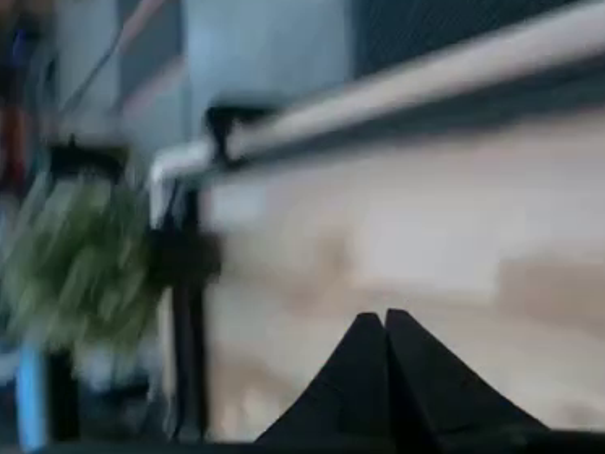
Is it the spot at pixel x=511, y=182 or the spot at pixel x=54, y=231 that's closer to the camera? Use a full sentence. In the depth comparison of the spot at pixel x=511, y=182 and the spot at pixel x=54, y=231, the closer one is the spot at pixel x=511, y=182.
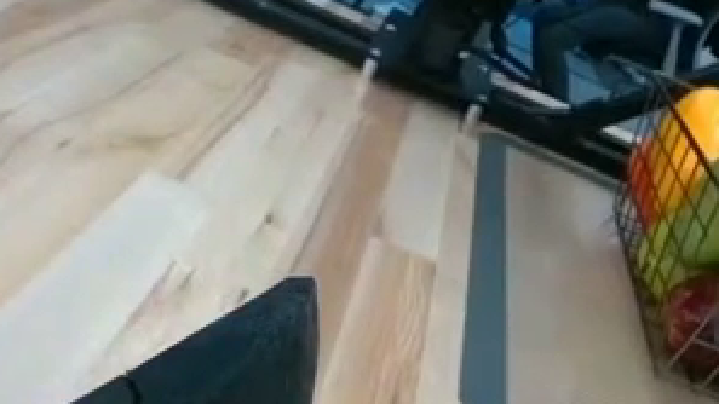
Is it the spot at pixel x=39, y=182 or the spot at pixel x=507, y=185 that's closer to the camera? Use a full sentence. In the depth comparison of the spot at pixel x=39, y=182 and the spot at pixel x=507, y=185, the closer one is the spot at pixel x=39, y=182.
